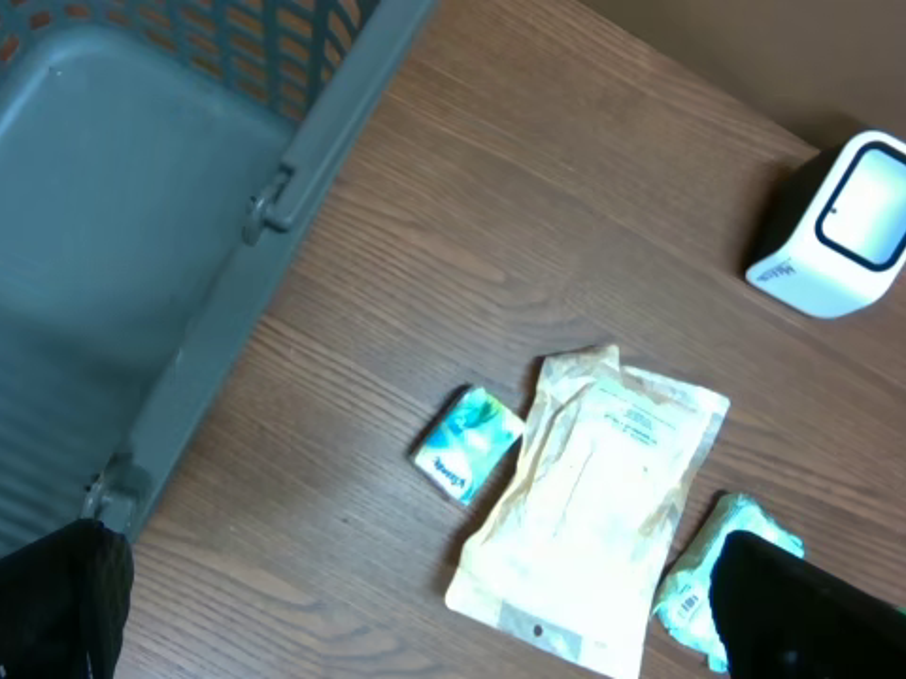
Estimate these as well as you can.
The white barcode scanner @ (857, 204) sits 45.9 cm from the camera.
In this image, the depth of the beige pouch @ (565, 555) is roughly 43.6 cm.
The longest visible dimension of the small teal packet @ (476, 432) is 7.3 cm.
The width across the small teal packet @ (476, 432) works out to 5.1 cm.
